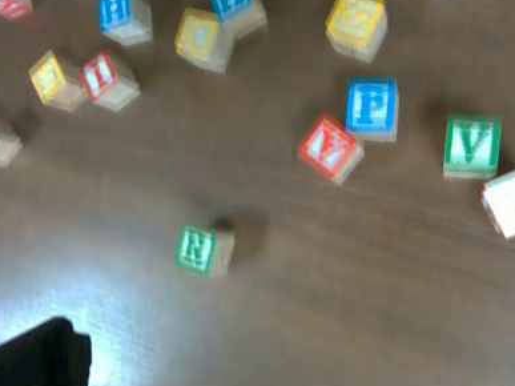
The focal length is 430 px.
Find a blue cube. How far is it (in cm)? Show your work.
Pixel: (373, 93)
Edges: (372, 79), (372, 140)
Size in pixels = 140 - 79 = 61 px
True size ≈ 4.0 cm
Depth = focal length · true size / size in pixels = 430 · 4.0 / 61 = 28.2 cm
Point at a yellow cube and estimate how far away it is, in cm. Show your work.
Pixel: (204, 39)
Edges: (179, 31), (232, 49)
Size in pixels = √((232 - 179)² + (49 - 31)²) = 56 px
True size ≈ 4.2 cm
Depth = focal length · true size / size in pixels = 430 · 4.2 / 56 = 32.2 cm
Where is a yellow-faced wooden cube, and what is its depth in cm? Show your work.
Pixel: (56, 73)
Edges: (41, 101), (77, 65)
Size in pixels = √((77 - 41)² + (101 - 65)²) = 51 px
True size ≈ 4.6 cm
Depth = focal length · true size / size in pixels = 430 · 4.6 / 51 = 38.8 cm
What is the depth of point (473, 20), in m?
0.295
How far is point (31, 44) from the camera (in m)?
0.424
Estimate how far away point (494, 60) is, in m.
0.288
